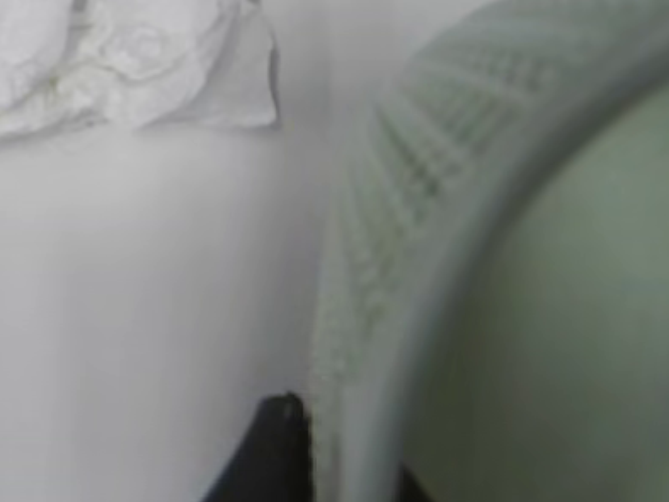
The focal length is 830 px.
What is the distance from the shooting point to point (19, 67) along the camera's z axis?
0.579 feet

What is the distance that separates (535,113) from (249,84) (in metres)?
0.066

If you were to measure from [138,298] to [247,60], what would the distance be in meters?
0.069

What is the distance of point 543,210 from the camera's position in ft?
0.508

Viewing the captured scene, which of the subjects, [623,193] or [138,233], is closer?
[623,193]

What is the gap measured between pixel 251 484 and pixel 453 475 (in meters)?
0.077

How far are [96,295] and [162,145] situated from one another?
0.042 meters

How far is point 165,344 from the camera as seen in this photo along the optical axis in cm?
21.6

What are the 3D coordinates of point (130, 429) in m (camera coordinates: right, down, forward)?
(-0.054, 0.047, 0.220)

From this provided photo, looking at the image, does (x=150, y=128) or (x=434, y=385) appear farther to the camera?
(x=150, y=128)

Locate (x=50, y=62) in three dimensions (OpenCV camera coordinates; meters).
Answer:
(-0.062, -0.041, 0.179)

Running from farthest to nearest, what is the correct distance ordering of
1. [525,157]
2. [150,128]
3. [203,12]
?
[150,128]
[203,12]
[525,157]

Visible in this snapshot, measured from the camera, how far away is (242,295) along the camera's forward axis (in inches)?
8.45

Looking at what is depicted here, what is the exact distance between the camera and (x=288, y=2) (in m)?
0.200

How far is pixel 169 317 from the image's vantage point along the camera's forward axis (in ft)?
0.702

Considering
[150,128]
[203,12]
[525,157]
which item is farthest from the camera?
[150,128]

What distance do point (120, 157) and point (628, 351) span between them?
0.405 feet

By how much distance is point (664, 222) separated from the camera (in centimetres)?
15.9

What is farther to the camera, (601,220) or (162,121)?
(162,121)

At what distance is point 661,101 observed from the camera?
155 millimetres

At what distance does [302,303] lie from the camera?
0.217 meters

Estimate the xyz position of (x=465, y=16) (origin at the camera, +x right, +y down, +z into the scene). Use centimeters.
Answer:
(3.2, -5.7, 20.5)

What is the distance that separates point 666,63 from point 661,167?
0.019 metres
